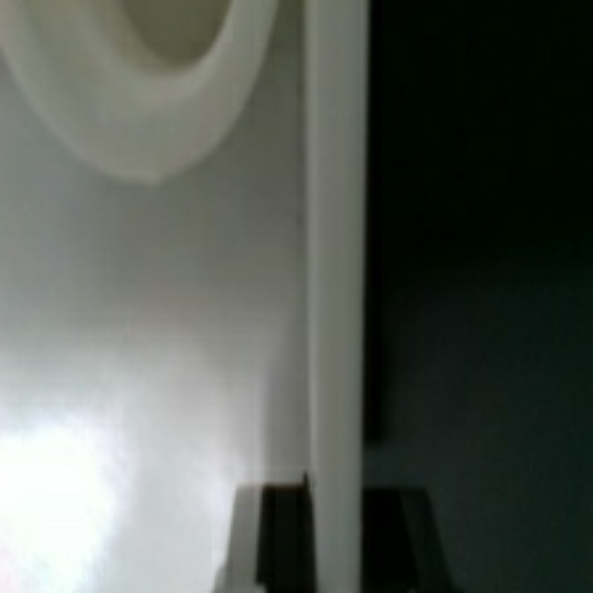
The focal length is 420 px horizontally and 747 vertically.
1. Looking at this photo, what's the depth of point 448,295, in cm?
10.0
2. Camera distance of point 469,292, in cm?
10.0
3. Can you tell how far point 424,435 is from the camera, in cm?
10.8
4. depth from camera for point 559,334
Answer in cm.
10.3
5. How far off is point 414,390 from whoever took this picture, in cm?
10.5
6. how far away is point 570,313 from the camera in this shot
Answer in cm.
10.2
